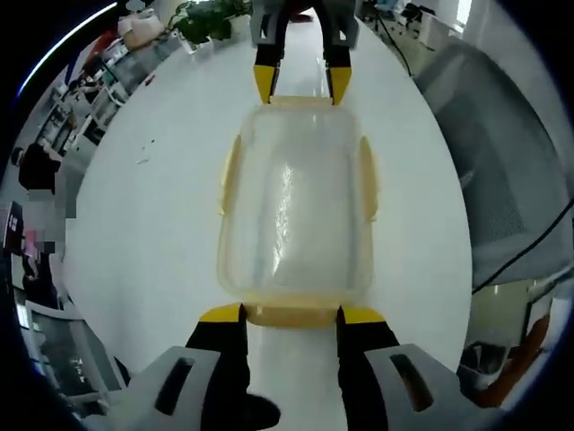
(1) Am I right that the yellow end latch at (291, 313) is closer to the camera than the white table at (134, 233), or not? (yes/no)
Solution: yes
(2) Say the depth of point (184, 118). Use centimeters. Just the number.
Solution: 33.4
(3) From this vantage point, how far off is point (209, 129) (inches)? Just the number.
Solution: 11.8
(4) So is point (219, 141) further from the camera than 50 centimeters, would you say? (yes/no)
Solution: no
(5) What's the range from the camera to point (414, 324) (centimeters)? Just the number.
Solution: 15.7
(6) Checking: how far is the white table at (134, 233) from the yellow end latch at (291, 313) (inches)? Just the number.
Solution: 12.7
